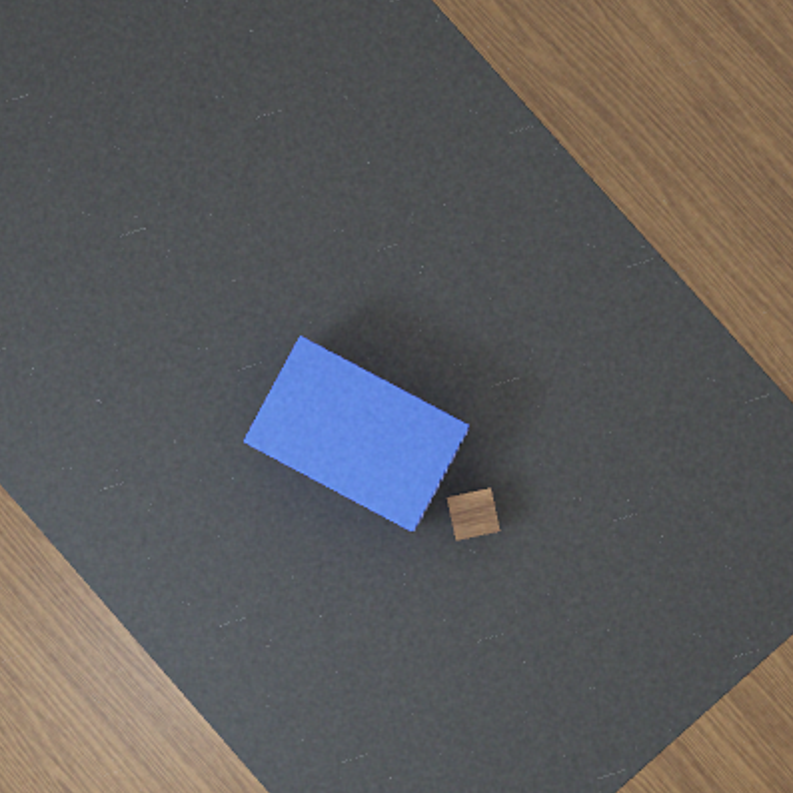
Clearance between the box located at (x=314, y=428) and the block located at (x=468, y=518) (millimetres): 11 millimetres
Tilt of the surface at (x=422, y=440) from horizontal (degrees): 0 deg
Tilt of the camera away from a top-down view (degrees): 6 deg
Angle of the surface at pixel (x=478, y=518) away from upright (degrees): 90 deg
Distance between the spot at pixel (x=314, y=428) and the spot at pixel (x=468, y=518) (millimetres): 151 millimetres
